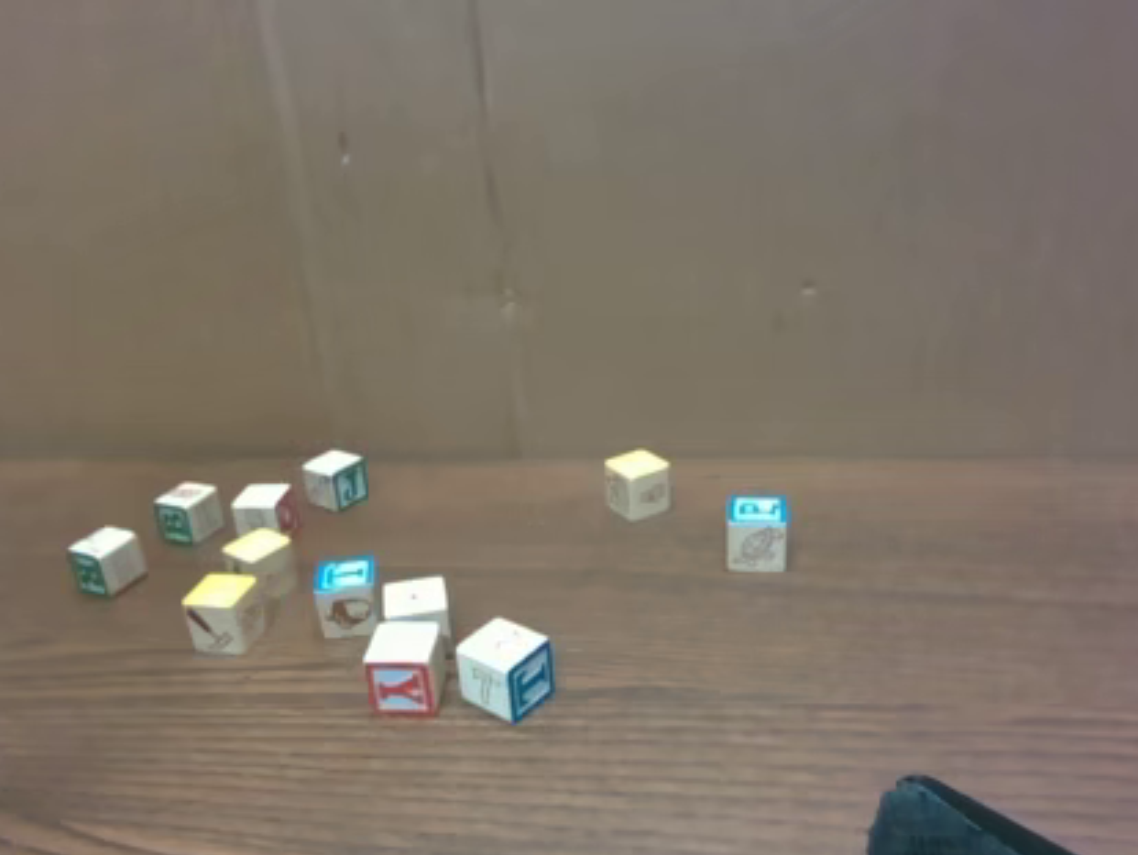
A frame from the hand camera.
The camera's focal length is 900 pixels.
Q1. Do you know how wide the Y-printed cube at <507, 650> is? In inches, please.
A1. Something like 2 in.

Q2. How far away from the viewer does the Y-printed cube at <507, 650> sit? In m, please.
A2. Estimated at 0.39 m.

